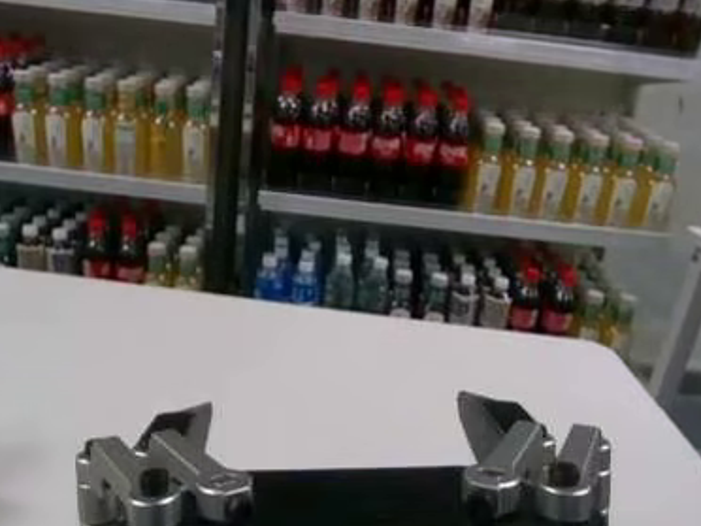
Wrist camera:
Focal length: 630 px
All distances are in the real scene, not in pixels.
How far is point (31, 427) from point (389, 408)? Best guess: 257 mm.
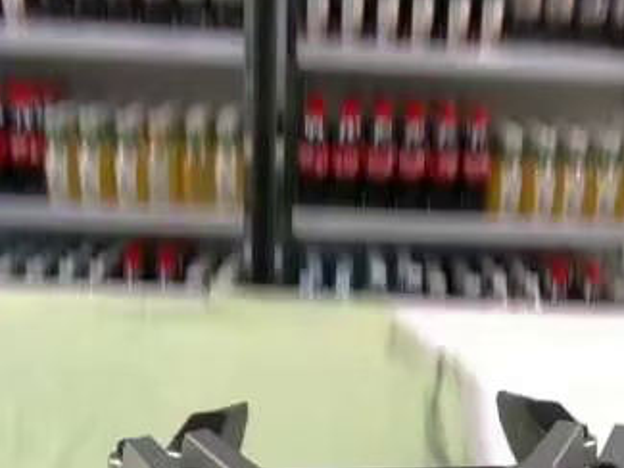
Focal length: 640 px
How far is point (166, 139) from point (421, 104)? Best guess: 563 mm.
